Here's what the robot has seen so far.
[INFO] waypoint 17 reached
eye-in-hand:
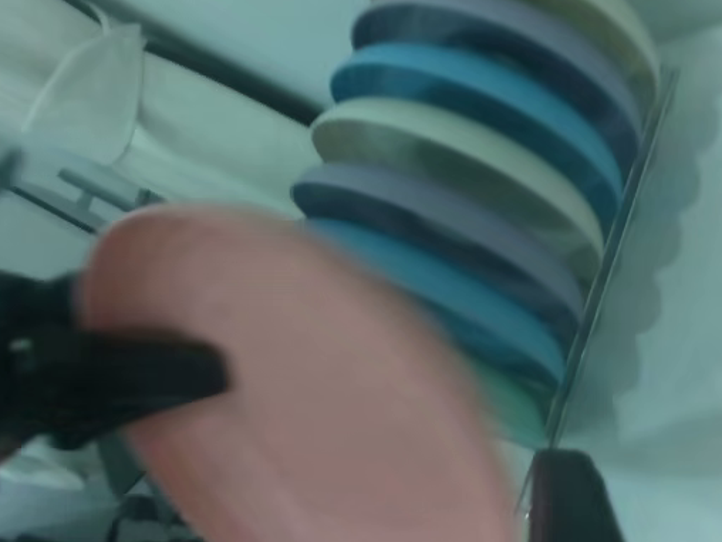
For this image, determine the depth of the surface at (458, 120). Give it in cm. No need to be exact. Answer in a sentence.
The camera sees the surface at (458, 120) at a depth of 42 cm.

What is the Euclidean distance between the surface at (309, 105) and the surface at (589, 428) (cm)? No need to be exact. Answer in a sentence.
In the real scene, the surface at (309, 105) and the surface at (589, 428) are separated by 58 cm, point to point.

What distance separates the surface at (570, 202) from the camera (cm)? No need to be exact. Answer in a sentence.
The z-distance from the camera to the surface at (570, 202) is 43 cm.

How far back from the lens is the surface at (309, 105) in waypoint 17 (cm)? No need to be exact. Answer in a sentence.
The depth at the surface at (309, 105) in waypoint 17 is 97 cm.

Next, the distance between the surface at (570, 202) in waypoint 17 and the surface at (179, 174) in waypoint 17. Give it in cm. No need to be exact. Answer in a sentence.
In the real scene, the surface at (570, 202) in waypoint 17 and the surface at (179, 174) in waypoint 17 are separated by 65 cm, point to point.

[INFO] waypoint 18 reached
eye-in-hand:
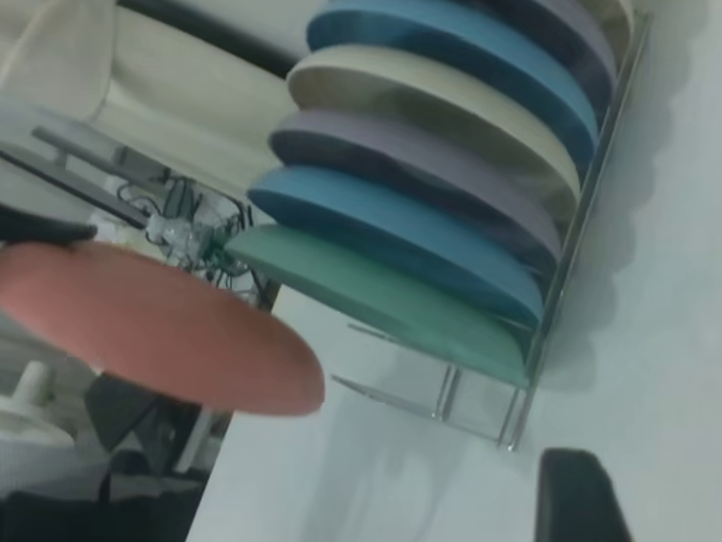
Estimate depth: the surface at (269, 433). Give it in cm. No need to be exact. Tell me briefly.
The depth at the surface at (269, 433) is 83 cm.

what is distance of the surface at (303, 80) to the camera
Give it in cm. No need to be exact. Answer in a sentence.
In this image, the depth of the surface at (303, 80) is roughly 46 cm.

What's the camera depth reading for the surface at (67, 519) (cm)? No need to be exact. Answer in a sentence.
In this image, the depth of the surface at (67, 519) is roughly 208 cm.

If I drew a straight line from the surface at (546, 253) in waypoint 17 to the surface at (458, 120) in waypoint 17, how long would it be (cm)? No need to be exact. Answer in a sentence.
The straight-line distance between the surface at (546, 253) in waypoint 17 and the surface at (458, 120) in waypoint 17 is 8 cm.

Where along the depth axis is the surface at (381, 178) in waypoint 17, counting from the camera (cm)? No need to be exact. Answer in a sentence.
The depth of the surface at (381, 178) in waypoint 17 is 42 cm.

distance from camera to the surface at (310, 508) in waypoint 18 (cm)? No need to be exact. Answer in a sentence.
The surface at (310, 508) in waypoint 18 has a depth from the camera of 71 cm.

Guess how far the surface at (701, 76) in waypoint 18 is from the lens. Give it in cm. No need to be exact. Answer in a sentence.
The distance from the camera to the surface at (701, 76) in waypoint 18 is 49 cm.

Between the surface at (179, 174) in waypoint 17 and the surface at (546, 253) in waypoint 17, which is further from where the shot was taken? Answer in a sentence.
Of the two, the surface at (546, 253) in waypoint 17 and the surface at (179, 174) in waypoint 17, the farther is the surface at (179, 174) in waypoint 17.

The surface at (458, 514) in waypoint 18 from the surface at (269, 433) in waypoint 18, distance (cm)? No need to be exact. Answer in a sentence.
distance from the surface at (458, 514) in waypoint 18 to the surface at (269, 433) in waypoint 18 is roughly 33 cm

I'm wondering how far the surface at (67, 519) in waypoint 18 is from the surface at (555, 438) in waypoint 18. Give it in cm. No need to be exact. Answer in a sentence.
The surface at (67, 519) in waypoint 18 lies at a distance from the surface at (555, 438) in waypoint 18 of about 185 cm.

